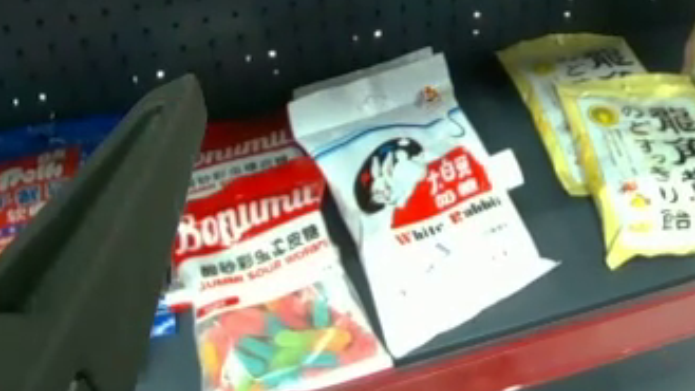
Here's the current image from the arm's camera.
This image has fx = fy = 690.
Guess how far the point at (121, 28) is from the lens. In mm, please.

575 mm

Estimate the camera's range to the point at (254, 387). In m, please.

0.479 m

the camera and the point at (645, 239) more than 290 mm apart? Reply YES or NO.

YES

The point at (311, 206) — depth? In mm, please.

512 mm

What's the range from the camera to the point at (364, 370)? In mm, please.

484 mm

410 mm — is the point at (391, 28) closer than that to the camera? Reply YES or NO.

NO

